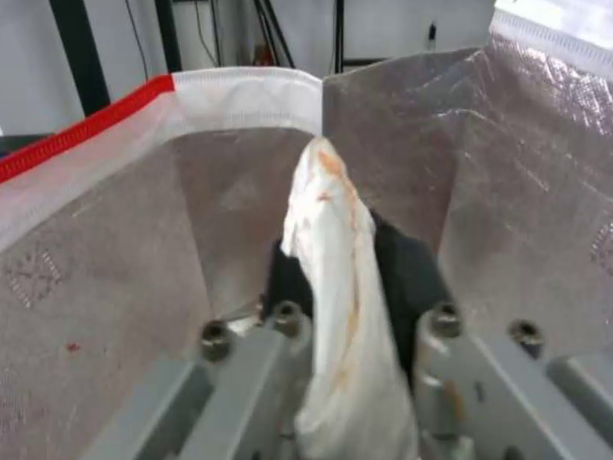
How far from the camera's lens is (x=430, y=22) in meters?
2.71

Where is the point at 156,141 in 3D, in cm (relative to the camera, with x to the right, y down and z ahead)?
(-8.6, -3.8, 20.9)

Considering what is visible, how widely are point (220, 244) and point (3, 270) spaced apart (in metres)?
0.12

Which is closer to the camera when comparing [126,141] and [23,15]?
[126,141]

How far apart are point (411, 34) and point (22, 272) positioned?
2967mm

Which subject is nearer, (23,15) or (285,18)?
(23,15)

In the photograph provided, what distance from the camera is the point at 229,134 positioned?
0.720ft

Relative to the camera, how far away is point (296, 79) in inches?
8.50

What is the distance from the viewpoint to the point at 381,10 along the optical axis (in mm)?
2669

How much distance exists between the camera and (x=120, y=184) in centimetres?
19.6

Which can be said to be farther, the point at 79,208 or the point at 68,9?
the point at 68,9

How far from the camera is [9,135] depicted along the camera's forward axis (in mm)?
627

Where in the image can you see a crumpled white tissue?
[337,281]

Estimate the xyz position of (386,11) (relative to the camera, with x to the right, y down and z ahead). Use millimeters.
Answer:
(590, -1212, 2675)

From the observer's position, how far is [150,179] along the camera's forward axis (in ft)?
0.69

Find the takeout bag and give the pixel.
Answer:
(527, 214)

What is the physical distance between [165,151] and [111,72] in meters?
0.89

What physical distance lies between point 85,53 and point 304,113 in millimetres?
674

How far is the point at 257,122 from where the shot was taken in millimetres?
218
